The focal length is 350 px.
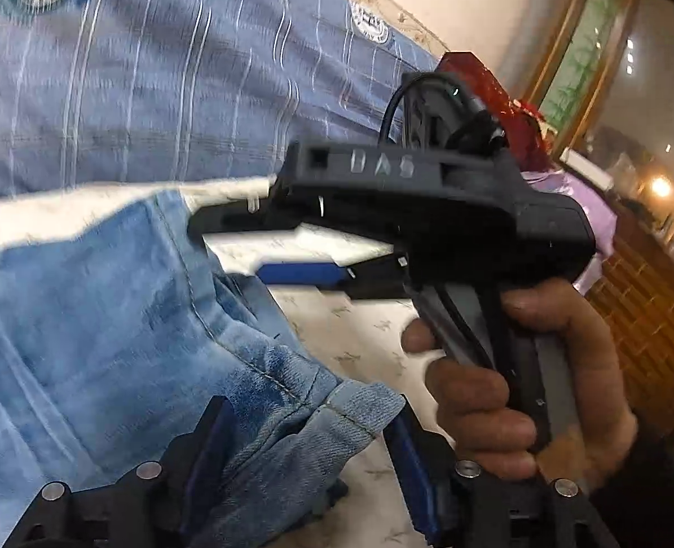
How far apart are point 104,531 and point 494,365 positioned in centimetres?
14.1

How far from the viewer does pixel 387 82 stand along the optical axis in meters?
0.674

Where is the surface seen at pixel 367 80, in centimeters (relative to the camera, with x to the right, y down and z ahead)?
(6.9, -39.5, 63.5)

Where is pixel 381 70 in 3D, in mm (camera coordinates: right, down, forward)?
(103, -433, 652)

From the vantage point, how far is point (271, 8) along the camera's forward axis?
448 millimetres

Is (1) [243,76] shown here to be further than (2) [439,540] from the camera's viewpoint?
Yes

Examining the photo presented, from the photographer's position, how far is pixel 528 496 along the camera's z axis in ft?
0.221

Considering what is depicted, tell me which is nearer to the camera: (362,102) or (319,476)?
(319,476)

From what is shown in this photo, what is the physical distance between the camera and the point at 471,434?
121mm

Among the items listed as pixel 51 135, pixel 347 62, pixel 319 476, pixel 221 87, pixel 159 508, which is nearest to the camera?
pixel 159 508

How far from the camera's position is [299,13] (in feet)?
1.600

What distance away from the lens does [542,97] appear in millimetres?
1359

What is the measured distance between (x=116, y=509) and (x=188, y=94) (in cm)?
50.1

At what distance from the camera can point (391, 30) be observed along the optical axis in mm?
642

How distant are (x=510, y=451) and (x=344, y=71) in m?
0.659

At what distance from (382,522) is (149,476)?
0.136m

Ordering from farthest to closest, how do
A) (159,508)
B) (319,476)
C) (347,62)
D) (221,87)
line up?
1. (347,62)
2. (221,87)
3. (319,476)
4. (159,508)

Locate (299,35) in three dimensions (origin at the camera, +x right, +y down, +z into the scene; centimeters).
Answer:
(-5.3, -41.5, 50.2)

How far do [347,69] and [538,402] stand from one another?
2.139 feet

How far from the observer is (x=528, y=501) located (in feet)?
0.216

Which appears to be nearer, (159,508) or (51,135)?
(159,508)

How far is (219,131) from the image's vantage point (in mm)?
467

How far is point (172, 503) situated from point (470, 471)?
0.245 ft
